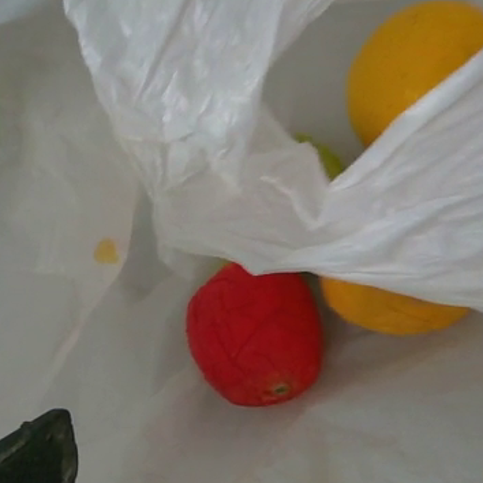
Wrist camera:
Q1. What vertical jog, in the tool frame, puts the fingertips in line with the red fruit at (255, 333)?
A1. The up/down offset of the red fruit at (255, 333) from the tool axis, in the gripper's frame, is 2.5 inches down.

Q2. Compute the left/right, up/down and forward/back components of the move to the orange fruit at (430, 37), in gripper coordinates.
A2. The hand-frame displacement from the fingertips to the orange fruit at (430, 37) is 2.0 inches to the right, 2.1 inches up and 6.6 inches forward.

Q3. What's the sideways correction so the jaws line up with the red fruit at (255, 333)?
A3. 0.9 inches to the left to line up with the red fruit at (255, 333).

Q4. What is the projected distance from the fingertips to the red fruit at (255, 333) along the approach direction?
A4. Estimated 4.7 inches.

